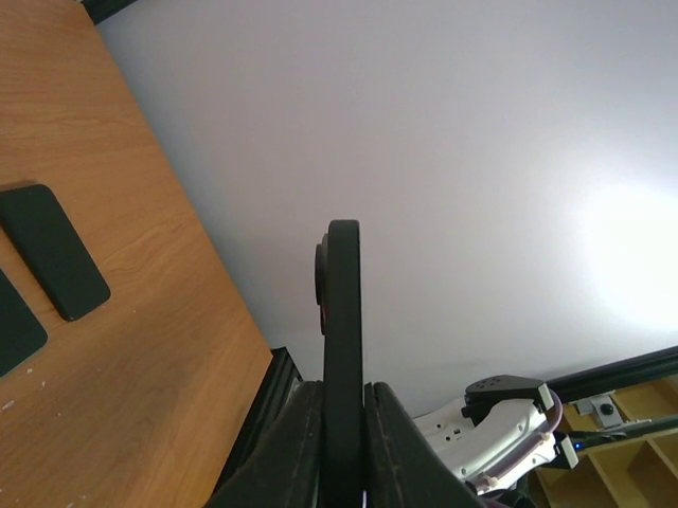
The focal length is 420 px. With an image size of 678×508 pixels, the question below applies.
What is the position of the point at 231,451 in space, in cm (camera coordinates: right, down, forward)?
(-15.5, 29.1, 61.1)

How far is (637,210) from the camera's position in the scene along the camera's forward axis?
73.1 cm

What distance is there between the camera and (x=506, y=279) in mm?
800

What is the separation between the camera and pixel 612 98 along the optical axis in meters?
0.675

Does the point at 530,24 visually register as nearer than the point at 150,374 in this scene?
No

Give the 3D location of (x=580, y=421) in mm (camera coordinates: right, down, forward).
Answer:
(509, 347, 854)

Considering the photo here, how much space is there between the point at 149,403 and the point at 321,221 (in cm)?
43.5

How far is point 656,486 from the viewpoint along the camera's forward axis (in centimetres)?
329.2

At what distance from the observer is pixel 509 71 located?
67.8 centimetres

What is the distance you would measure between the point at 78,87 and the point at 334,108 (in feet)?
1.280

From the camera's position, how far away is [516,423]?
0.445 metres

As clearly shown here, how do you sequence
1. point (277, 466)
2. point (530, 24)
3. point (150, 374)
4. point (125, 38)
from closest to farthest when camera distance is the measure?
point (277, 466) → point (150, 374) → point (530, 24) → point (125, 38)

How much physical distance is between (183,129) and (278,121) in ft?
0.589

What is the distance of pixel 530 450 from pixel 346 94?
0.592 m

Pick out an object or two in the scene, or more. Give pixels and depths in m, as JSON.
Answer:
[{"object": "case", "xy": [341, 297], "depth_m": 0.091}]

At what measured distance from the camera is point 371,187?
2.517ft

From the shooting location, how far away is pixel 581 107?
0.685 meters
